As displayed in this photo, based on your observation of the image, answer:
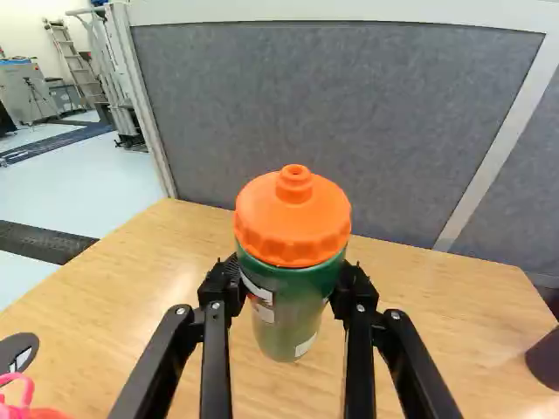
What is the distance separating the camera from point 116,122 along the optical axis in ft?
9.272

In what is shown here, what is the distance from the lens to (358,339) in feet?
0.353

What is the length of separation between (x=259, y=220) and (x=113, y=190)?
2.777 metres

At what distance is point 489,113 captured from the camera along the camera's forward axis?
395 millimetres

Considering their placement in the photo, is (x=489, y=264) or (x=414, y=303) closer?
(x=414, y=303)

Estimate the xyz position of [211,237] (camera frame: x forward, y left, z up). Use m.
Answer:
(0.571, 0.208, -0.054)

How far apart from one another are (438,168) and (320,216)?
50.9 centimetres

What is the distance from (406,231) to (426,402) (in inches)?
22.67

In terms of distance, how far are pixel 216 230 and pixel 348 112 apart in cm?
45.4

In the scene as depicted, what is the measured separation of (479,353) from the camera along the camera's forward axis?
1.163ft

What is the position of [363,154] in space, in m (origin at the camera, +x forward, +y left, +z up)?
(0.500, -0.183, 0.154)

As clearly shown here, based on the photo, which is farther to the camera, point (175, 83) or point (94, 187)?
point (94, 187)

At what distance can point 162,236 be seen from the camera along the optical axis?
56.6 cm

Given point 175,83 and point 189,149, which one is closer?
point 175,83

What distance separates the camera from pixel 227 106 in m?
0.521

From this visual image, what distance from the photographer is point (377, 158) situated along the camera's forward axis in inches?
19.59

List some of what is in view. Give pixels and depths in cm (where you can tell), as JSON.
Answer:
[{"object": "wooden table", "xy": [166, 253], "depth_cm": 51.8}, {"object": "green bottle", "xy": [293, 301]}, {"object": "grey partition", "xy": [349, 113], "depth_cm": 46.1}]

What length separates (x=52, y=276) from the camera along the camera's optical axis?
0.450m
